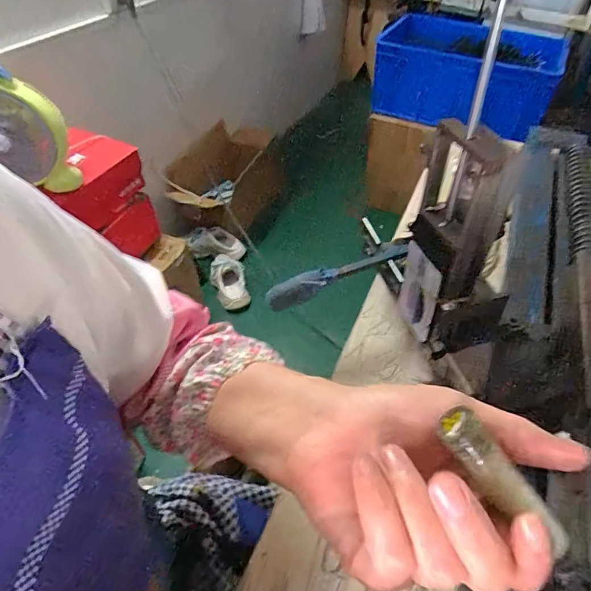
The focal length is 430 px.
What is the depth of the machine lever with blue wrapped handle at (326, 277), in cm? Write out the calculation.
Endpoints: (268, 303), (406, 242)
True size: about 16.7 cm
Size in pixels = sqrt((406 - 268)^2 + (303 - 242)^2) = 151 px
Distance from the camera = focal length * true size / size in pixels = 430 * 16.7 / 151 = 47.6 cm
